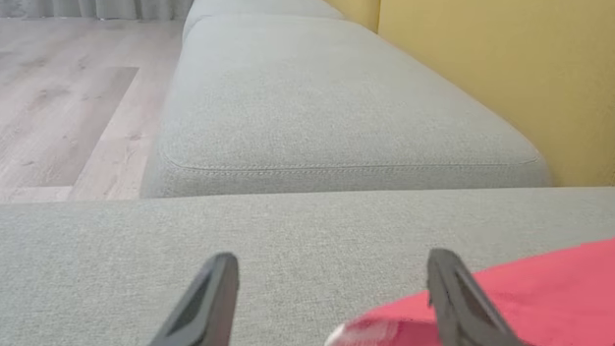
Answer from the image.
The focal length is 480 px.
Q: Give the depth of the surface at <520, 193> relative to the camera. (in centimetres)
A: 46.0 centimetres
Q: camera to the surface at <308, 253> distance pls
(in centimetres)
A: 34.0 centimetres
Q: Work out how far the surface at <332, 90> is from the camera's viewpoint. (in centimetres)
A: 75.9 centimetres
Q: Please compare the surface at <533, 137> and the surface at <362, 19> and say which is nearer to the camera.
A: The surface at <533, 137>
